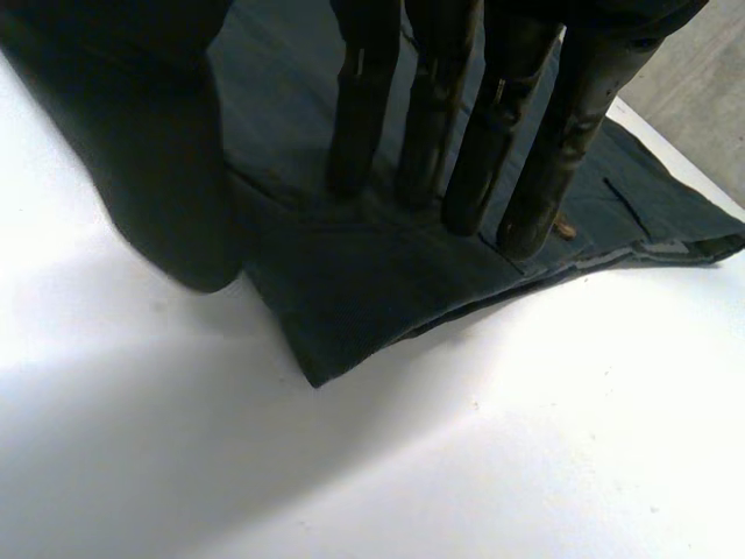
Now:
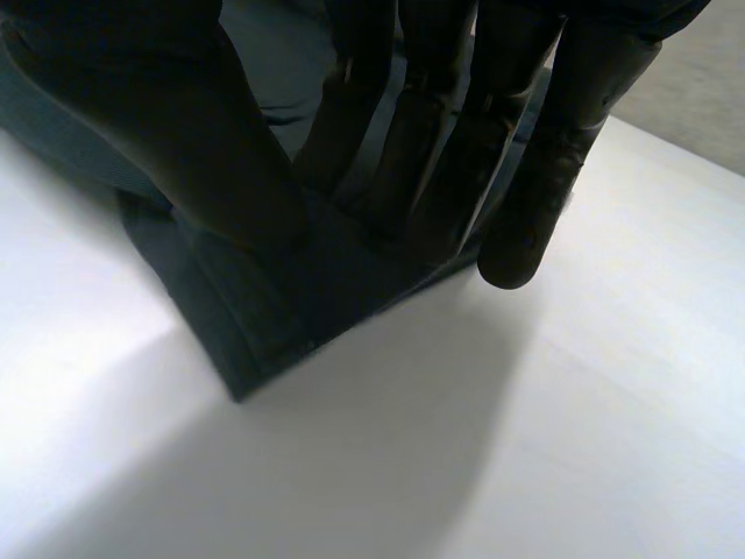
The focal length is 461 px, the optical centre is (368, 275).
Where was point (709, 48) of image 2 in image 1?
out of view
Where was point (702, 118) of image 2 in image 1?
out of view
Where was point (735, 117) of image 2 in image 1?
out of view
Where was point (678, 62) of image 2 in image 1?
out of view
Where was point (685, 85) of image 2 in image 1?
out of view
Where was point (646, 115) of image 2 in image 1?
out of view
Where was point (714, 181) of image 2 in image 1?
out of view
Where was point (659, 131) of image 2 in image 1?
out of view
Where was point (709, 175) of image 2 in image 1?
out of view
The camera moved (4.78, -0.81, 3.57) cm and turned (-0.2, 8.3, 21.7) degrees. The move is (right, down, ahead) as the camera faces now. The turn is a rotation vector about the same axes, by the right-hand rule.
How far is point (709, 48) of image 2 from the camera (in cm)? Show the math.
Same point in image 1: out of view, so can't triangulate
Depth by eye: about 52.4 cm
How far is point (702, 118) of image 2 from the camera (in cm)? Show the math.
Same point in image 1: out of view, so can't triangulate
Depth by eye: about 55.2 cm
